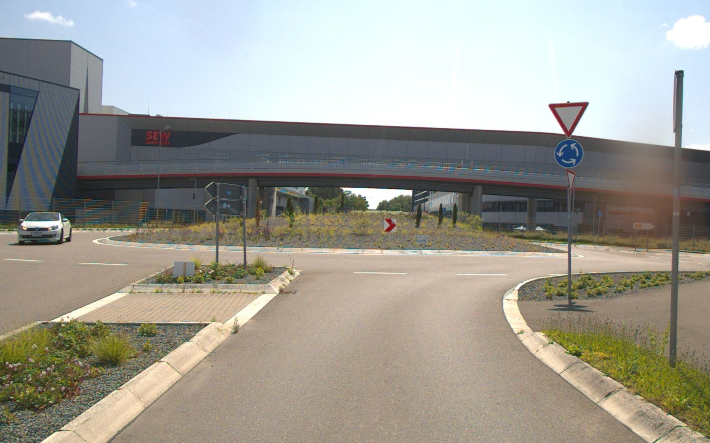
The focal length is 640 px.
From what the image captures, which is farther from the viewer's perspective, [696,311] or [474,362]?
[696,311]

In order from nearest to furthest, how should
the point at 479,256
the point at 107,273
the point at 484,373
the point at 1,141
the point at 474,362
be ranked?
1. the point at 484,373
2. the point at 474,362
3. the point at 107,273
4. the point at 479,256
5. the point at 1,141

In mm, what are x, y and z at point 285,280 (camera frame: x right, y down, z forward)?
(-1546, 1250, 14333)

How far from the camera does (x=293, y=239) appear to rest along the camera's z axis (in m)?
28.5

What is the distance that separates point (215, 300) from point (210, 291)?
1243mm

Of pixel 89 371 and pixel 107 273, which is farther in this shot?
pixel 107 273

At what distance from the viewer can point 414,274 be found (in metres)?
17.5

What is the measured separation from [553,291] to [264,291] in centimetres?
580

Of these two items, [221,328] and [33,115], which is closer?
[221,328]

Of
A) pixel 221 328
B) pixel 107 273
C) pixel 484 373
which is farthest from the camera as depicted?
pixel 107 273

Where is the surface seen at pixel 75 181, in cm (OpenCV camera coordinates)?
(-2976, -410, 6928)

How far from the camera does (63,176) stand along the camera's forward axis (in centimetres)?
6792

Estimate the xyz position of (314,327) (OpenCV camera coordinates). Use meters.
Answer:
(-0.55, 1.40, 8.90)

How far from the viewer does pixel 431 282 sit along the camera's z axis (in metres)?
15.1

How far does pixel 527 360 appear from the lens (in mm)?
7036

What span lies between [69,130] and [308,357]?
68.8 metres

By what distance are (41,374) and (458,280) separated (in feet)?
38.2

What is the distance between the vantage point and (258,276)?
14553 millimetres

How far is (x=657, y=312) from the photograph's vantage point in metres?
10.6

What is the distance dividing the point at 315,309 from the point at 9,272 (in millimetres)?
9636

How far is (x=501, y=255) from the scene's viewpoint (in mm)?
26003

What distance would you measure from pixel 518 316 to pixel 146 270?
10473mm

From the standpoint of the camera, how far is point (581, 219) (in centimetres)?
5771
